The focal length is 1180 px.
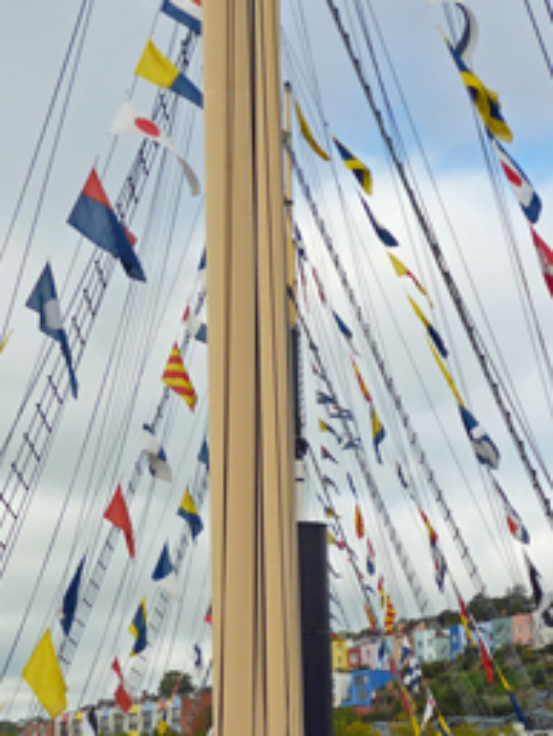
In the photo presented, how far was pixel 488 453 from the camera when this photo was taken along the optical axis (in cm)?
1385

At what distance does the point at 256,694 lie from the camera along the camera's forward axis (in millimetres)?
6708

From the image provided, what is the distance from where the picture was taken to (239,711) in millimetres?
6297

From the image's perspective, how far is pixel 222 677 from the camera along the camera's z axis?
622 cm

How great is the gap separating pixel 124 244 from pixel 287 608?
333 cm

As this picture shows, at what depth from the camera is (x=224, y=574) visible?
260 inches

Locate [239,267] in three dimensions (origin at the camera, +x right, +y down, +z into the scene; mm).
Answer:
(-224, -555, 6963)

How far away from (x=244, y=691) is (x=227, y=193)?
2876 millimetres

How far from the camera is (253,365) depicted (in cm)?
684

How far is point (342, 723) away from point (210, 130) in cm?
7217

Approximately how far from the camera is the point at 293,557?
1112 centimetres

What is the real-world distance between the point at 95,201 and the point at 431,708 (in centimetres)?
1831

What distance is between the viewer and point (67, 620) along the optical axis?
1440cm

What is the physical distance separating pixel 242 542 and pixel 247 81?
2695mm

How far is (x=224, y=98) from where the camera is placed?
726cm

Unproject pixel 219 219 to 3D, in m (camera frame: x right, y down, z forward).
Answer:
(-0.34, -0.84, 7.08)

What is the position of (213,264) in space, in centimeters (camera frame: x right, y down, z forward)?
(-38, -58, 704)
